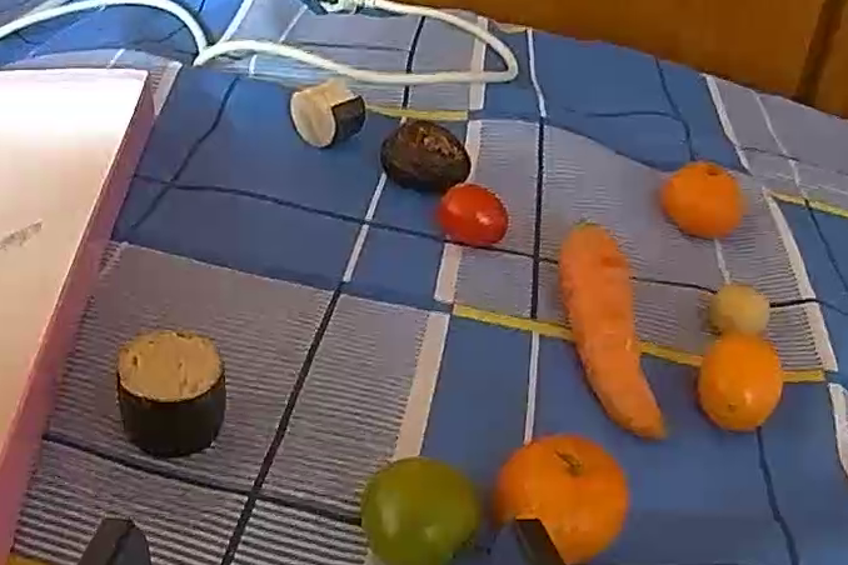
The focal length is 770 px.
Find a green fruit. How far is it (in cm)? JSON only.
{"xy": [420, 513], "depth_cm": 20.0}
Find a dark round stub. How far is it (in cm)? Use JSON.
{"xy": [170, 394], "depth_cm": 22.6}
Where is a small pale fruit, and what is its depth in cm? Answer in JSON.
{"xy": [739, 309], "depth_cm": 28.5}
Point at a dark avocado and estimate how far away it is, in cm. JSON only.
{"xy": [427, 153], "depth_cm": 35.5}
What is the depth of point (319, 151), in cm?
38.4
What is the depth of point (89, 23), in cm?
49.7
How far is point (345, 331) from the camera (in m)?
0.288
